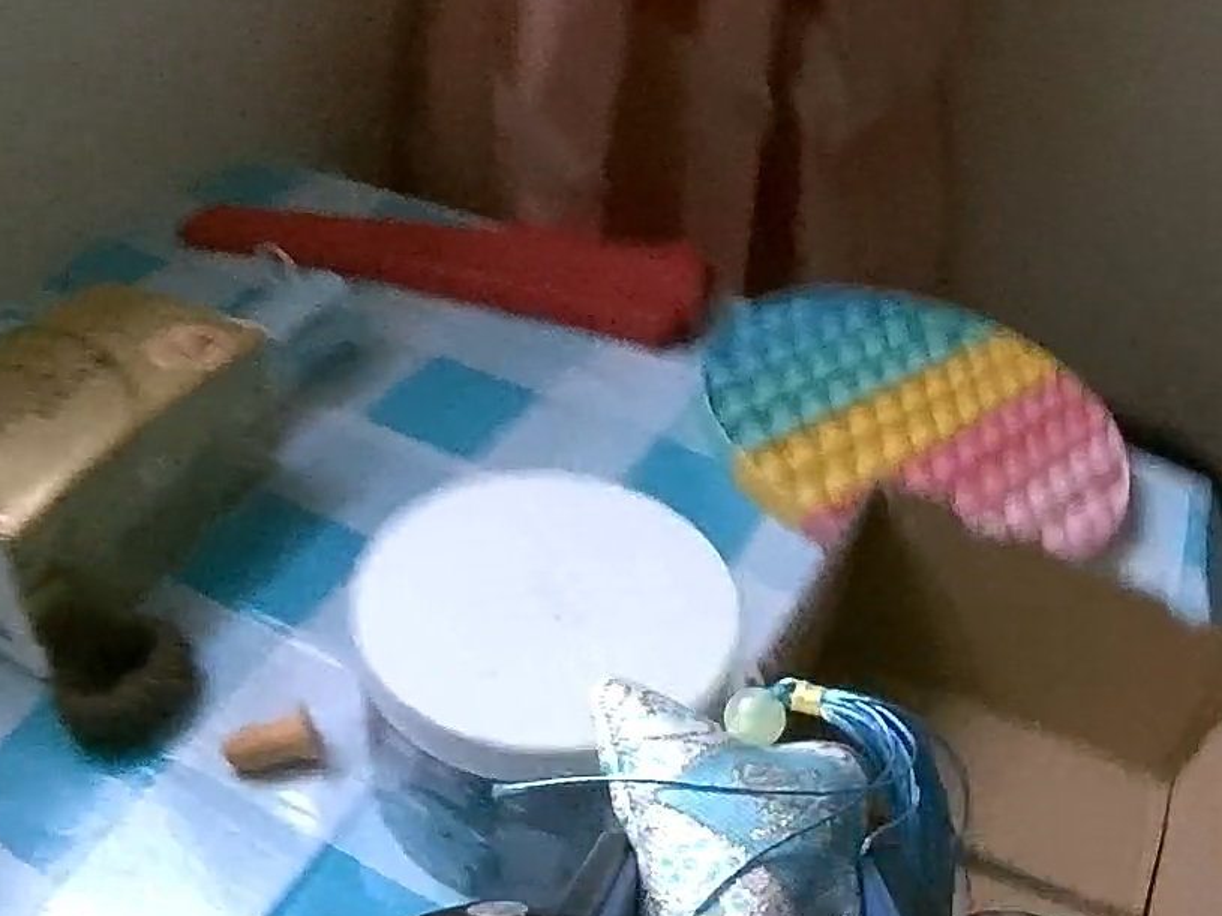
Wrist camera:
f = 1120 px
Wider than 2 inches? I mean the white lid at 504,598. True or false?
true
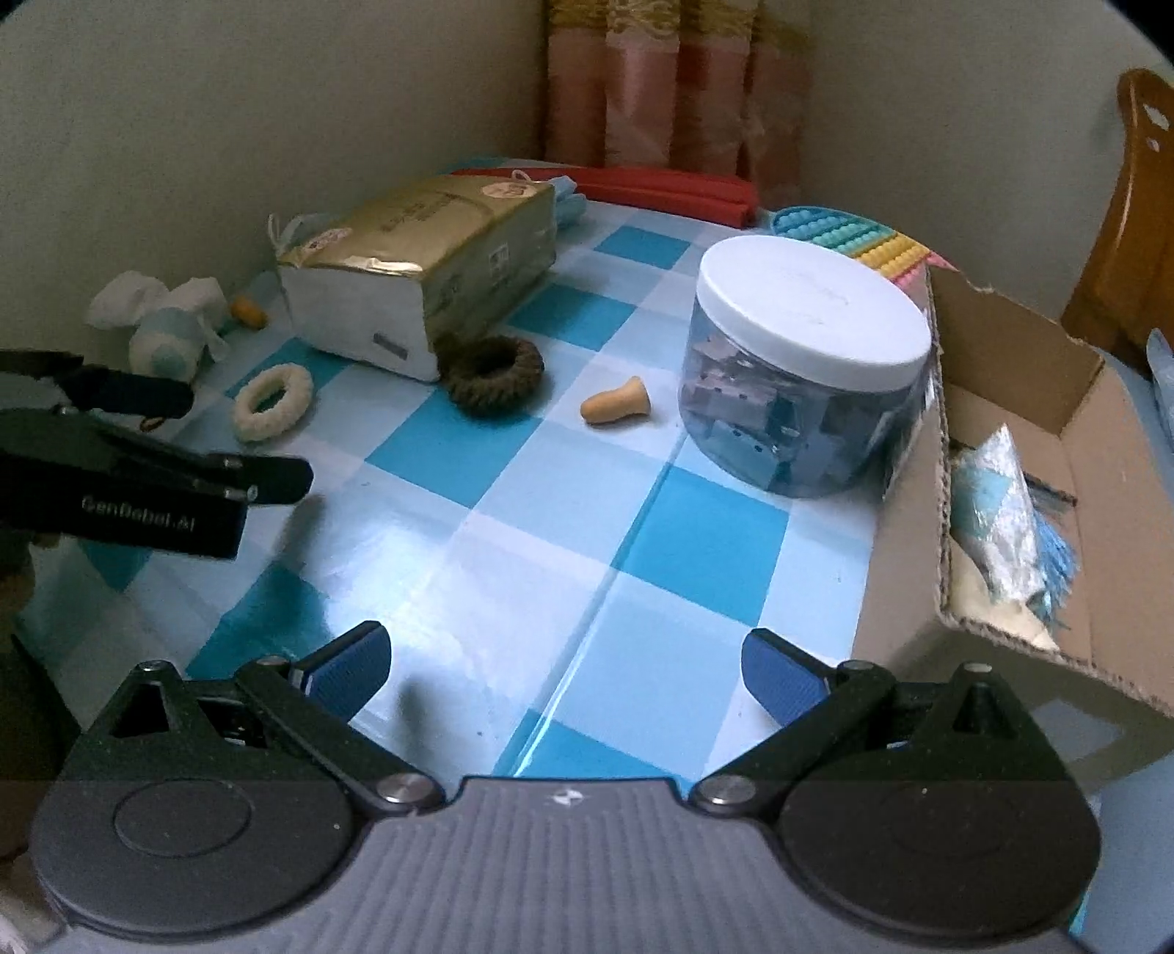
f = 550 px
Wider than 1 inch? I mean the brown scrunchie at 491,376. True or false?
true
